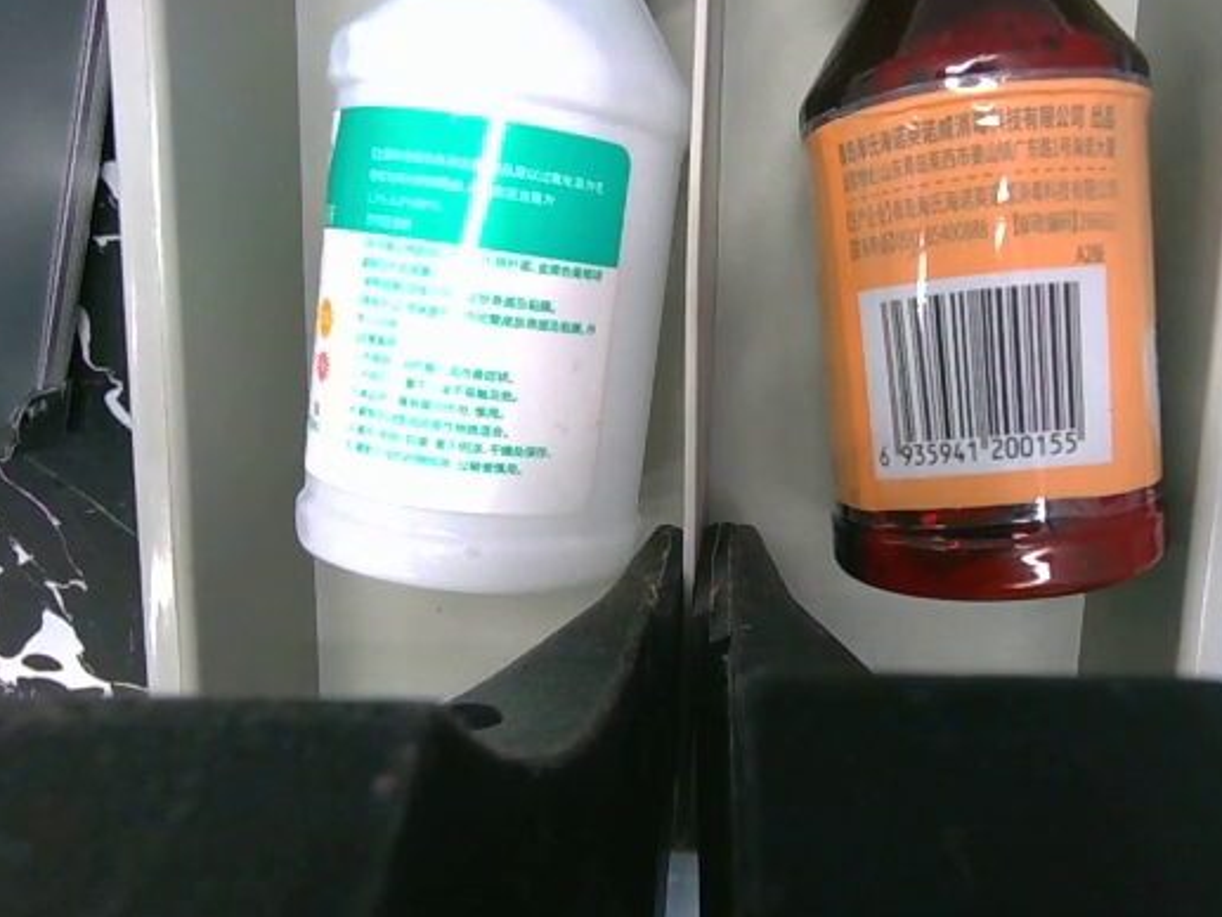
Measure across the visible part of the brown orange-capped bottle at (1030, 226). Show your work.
Real size ≈ 4.9 cm
Opposite edges: (822, 234), (1150, 223)
Size in pixels = √((1150 − 822)² + (234 − 223)²) = 328 px
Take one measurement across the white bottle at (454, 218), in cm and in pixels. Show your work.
Real size ≈ 5.2 cm
Opposite edges: (327, 209), (669, 234)
Size in pixels = √((669 − 327)² + (234 − 209)²) = 343 px
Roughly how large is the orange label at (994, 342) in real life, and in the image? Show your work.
Real size ≈ 5.9 cm
Opposite edges: (977, 93), (1006, 504)
Size in pixels = √((1006 − 977)² + (504 − 93)²) = 412 px
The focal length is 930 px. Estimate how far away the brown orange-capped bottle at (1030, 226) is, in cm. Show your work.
Distance = focal length × real size / size in pixels = 930 × 4.9 / 328 = 13.9 cm
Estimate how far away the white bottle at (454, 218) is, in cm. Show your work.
Distance = focal length × real size / size in pixels = 930 × 5.2 / 343 = 14.1 cm
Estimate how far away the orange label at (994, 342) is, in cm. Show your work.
Distance = focal length × real size / size in pixels = 930 × 5.9 / 412 = 13.3 cm
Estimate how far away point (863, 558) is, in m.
0.150
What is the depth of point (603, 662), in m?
0.088
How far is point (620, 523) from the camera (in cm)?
15.4
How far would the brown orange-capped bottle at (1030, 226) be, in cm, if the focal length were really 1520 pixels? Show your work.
Distance = focal length × real size / size in pixels = 1520 × 4.9 / 328 = 22.7 cm
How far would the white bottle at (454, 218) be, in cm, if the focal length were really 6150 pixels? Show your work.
Distance = focal length × real size / size in pixels = 6150 × 5.2 / 343 = 93.2 cm
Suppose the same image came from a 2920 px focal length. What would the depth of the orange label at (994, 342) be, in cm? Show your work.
Distance = focal length × real size / size in pixels = 2920 × 5.9 / 412 = 41.8 cm
